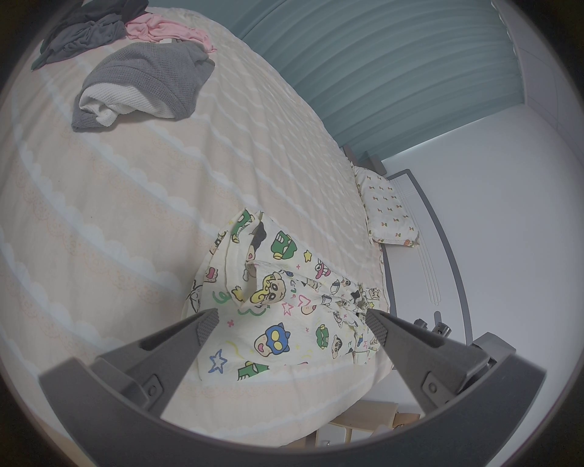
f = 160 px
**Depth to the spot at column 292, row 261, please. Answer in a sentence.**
Relative to the camera, the spot at column 292, row 261 sits at a depth of 10.1 inches.

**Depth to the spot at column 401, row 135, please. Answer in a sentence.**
Relative to the camera, the spot at column 401, row 135 sits at a depth of 47.8 inches.

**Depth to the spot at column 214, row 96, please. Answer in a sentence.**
Relative to the camera, the spot at column 214, row 96 sits at a depth of 9.5 inches.

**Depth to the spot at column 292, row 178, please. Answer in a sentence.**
Relative to the camera, the spot at column 292, row 178 sits at a depth of 14.3 inches.

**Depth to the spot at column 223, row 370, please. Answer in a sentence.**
Relative to the camera, the spot at column 223, row 370 sits at a depth of 4.6 inches.

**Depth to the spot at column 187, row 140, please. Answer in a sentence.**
Relative to the camera, the spot at column 187, row 140 sits at a depth of 7.1 inches.

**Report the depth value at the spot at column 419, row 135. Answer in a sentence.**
The spot at column 419, row 135 is at a depth of 44.9 inches.

